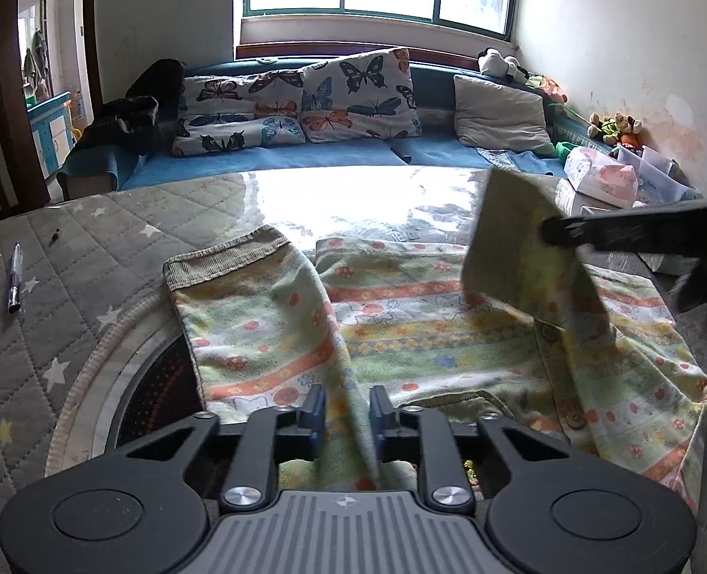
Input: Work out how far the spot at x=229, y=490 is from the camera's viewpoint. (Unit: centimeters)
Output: 6 cm.
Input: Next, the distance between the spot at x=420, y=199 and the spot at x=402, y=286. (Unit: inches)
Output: Best guess: 6 in.
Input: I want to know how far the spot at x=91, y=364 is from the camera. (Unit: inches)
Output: Approximately 7 in.
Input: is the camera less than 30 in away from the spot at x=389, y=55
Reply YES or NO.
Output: NO.
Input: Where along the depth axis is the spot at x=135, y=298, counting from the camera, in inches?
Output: The depth is 9 in.
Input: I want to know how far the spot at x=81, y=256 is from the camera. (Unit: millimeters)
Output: The depth is 271 mm.
